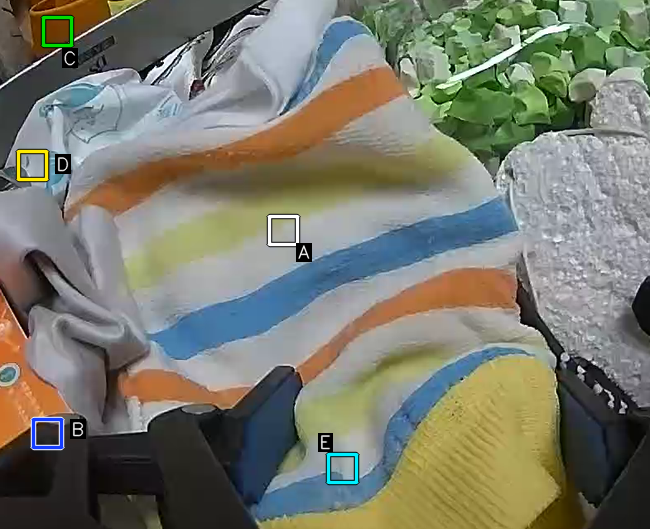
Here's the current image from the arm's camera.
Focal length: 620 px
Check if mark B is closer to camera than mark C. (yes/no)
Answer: yes
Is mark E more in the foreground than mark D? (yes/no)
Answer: yes
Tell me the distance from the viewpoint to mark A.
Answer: 17.0 centimetres
